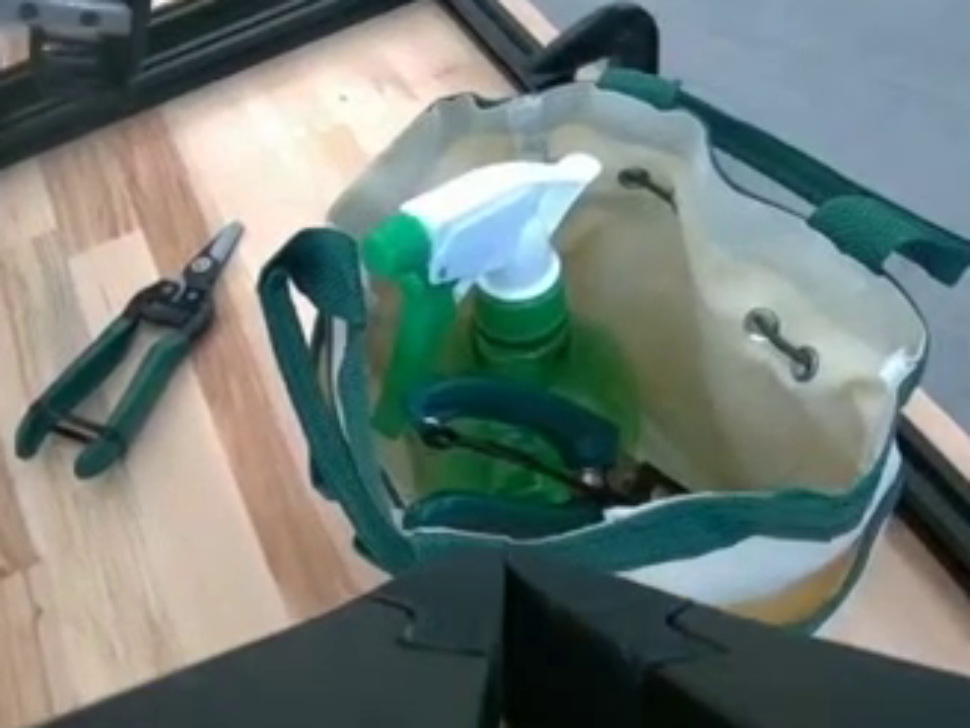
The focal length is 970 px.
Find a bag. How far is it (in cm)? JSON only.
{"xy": [723, 250], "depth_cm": 29.0}
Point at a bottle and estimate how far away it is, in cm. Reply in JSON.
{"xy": [459, 250], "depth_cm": 26.8}
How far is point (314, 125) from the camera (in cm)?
56.2
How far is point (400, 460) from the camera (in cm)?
28.5
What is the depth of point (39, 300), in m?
0.52
